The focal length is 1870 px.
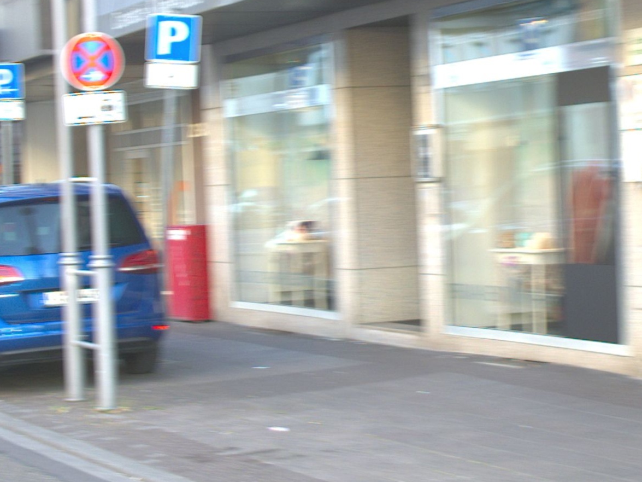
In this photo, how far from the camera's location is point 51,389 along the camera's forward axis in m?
15.2

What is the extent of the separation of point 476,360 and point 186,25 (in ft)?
13.7

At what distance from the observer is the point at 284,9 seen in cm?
1773

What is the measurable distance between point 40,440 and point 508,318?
5233mm

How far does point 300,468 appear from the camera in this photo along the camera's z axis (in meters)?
10.5

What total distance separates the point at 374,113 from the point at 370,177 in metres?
0.61

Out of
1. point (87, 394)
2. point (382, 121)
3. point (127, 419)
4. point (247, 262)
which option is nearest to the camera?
point (127, 419)

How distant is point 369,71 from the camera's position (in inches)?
706

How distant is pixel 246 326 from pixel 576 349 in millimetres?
6139

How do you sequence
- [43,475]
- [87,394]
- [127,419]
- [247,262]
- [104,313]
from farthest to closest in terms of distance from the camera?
[247,262] > [104,313] > [87,394] > [127,419] > [43,475]

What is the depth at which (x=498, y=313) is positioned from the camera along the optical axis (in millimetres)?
16383

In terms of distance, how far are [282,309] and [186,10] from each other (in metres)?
4.37

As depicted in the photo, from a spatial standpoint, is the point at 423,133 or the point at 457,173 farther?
the point at 423,133

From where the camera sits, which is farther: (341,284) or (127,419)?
(341,284)

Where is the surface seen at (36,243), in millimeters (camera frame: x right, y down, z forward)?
(-2327, 21, 15315)

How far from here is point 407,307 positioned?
18090 mm

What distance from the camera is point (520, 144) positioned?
16.3 m

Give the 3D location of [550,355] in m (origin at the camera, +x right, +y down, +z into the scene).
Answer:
(1.82, 0.90, 14.82)

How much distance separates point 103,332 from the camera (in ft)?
50.5

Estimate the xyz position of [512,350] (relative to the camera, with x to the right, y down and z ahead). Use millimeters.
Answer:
(1576, 897, 15443)

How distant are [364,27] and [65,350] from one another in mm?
4601

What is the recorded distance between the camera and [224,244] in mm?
21745

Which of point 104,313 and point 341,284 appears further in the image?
point 341,284
